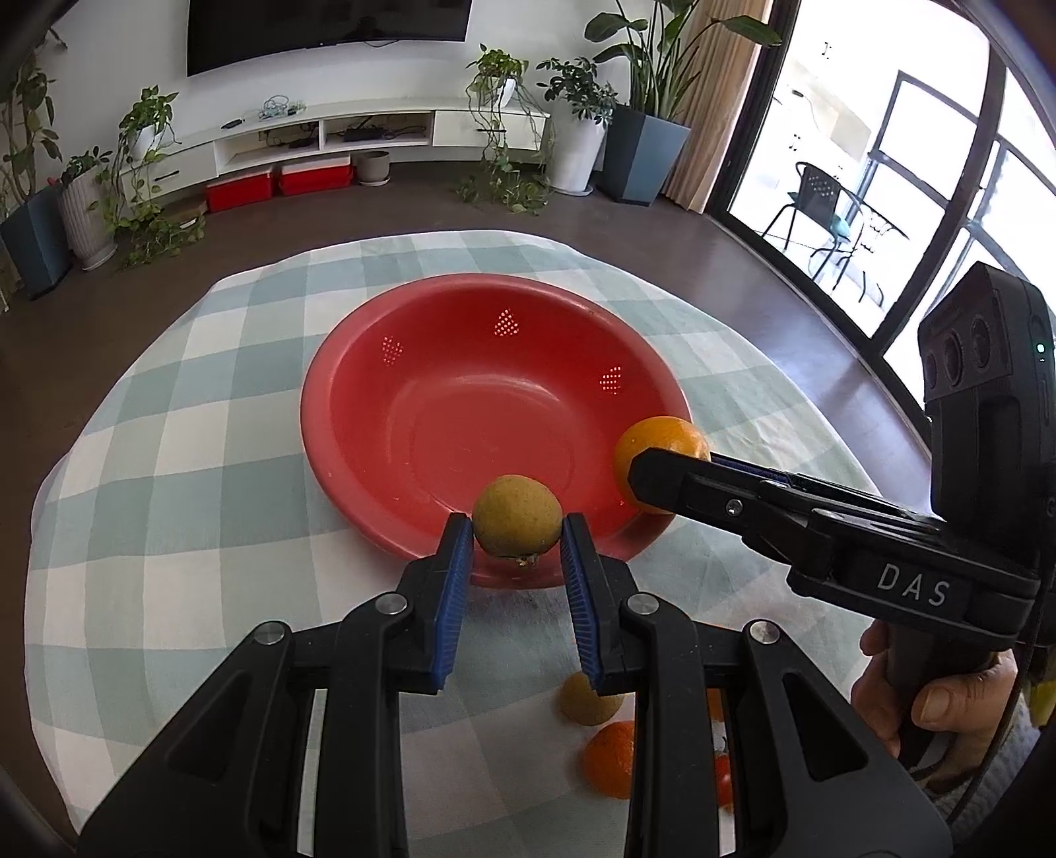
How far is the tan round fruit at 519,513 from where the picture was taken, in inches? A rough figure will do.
4 inches
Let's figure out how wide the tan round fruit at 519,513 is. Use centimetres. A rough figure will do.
3 centimetres
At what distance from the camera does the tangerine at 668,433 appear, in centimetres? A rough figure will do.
14 centimetres
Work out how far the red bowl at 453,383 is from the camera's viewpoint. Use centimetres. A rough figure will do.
26 centimetres
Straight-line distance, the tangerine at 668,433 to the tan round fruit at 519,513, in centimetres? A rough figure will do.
7 centimetres
